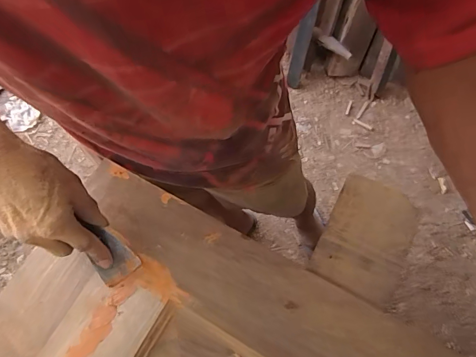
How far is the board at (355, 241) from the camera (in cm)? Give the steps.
Endpoints: (392, 187), (346, 290)
Physical span ≈ 14.5 cm
Span in pixels = sqrt((392 - 346)^2 + (290 - 187)^2) = 113 px
Focal length ≈ 360 px
Distance from the camera = focal length * physical span / span in pixels = 360 * 14.5 / 113 = 46.2 cm
